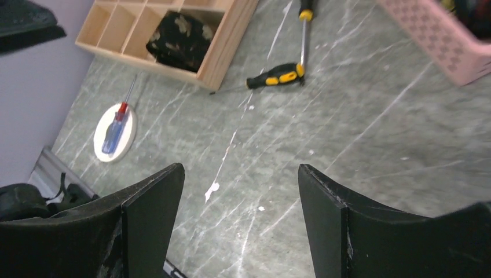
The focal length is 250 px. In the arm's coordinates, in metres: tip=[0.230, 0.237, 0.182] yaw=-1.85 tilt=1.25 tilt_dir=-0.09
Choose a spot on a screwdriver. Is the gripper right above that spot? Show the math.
Screwdriver: pixel (114, 130)
Going straight down, the gripper lands at: (317, 195)
Error right in the image ≈ -0.368 m
Error up in the image ≈ 0.136 m
Image right, in the arm's axes = (cos(yaw), sin(yaw)) = (cos(-1.85), sin(-1.85)) = (-0.276, -0.961)
Image up, in the arm's axes = (-sin(yaw), cos(yaw)) = (0.961, -0.276)
Move = error right * image right + error up * image up = -0.368 * (-0.276, -0.961) + 0.136 * (0.961, -0.276) = (0.232, 0.316) m
Goal = tip + move = (0.230, 0.237) + (0.232, 0.316) = (0.462, 0.553) m
Length of the move = sqrt(0.232^2 + 0.316^2) = 0.392 m
Lined up (within 0.02 m)? 0.392 >= 0.02, so no
